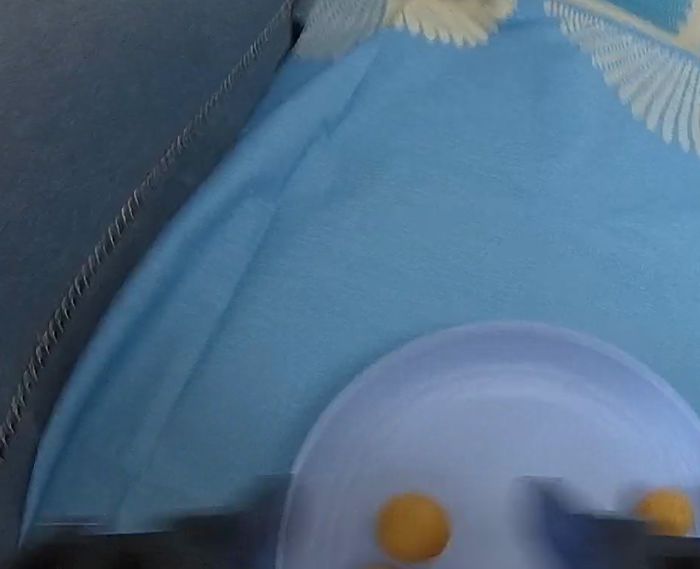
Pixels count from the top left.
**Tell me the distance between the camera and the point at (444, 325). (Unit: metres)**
0.263 m

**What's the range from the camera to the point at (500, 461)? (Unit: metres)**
0.217 m

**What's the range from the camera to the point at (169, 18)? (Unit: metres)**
0.251 m

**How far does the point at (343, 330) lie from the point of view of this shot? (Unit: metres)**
0.260 m

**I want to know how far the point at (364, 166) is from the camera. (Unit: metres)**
0.317 m

